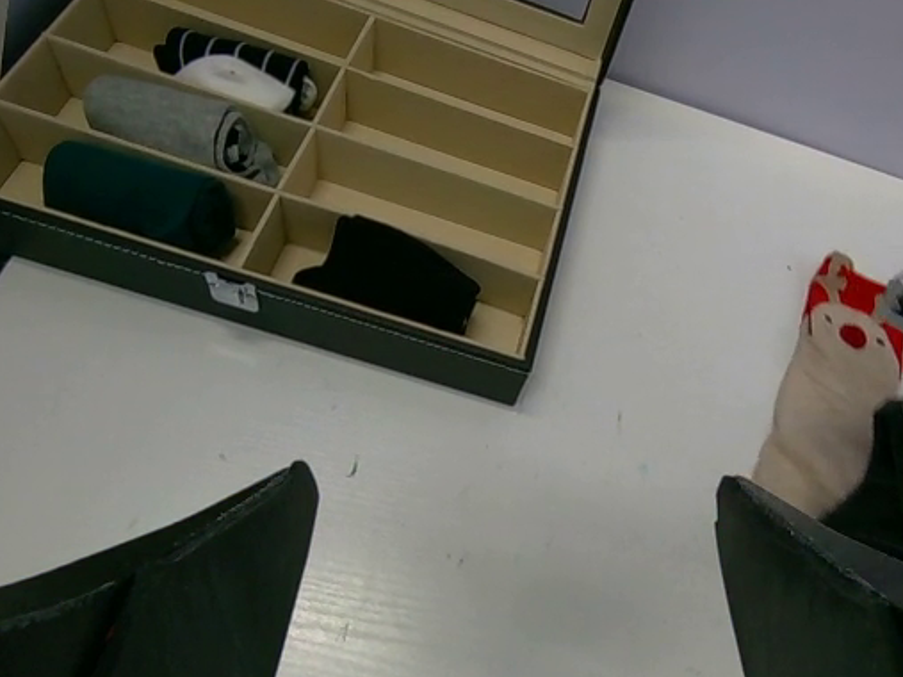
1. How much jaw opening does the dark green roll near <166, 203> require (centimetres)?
About 4.1 centimetres
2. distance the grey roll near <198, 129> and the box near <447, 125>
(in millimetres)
About 163 millimetres
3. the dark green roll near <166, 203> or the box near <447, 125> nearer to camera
The dark green roll
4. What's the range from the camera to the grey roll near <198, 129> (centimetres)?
About 39.6 centimetres
